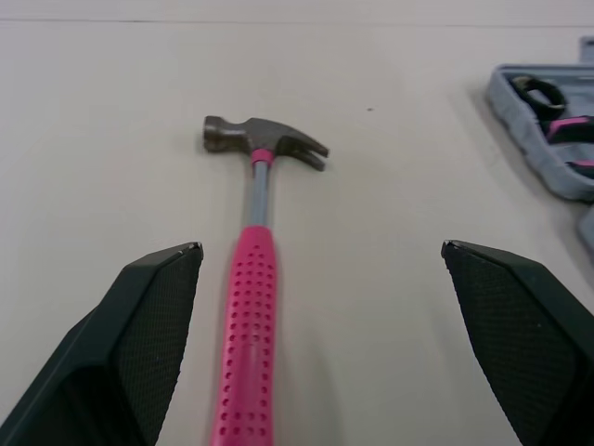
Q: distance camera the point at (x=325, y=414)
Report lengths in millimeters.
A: 134mm
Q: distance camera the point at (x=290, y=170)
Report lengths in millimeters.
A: 206mm
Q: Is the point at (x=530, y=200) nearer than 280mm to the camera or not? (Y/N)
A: Y
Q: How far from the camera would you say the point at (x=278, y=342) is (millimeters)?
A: 149mm
